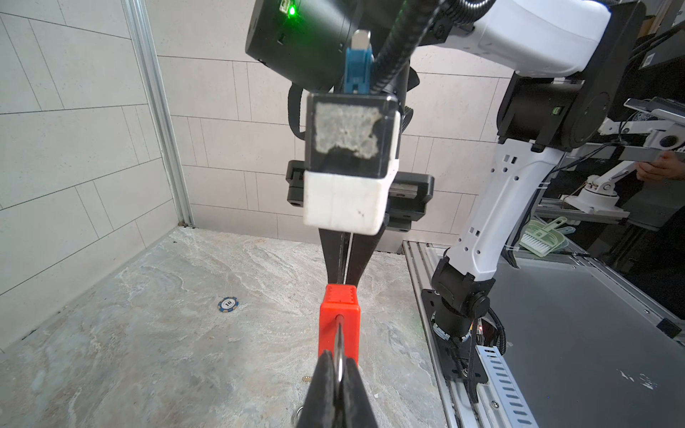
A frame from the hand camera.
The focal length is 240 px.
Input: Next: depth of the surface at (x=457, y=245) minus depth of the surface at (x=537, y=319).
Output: about -5.0 inches
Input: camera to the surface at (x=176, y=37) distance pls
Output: about 23.5 inches
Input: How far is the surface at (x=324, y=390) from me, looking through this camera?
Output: about 2.8 inches
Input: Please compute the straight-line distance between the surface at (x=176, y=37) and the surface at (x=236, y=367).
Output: about 28.6 inches
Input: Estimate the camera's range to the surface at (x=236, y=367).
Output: about 15.8 inches
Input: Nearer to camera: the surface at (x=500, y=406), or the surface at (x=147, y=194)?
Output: the surface at (x=500, y=406)
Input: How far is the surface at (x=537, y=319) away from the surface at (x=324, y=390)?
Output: about 25.9 inches
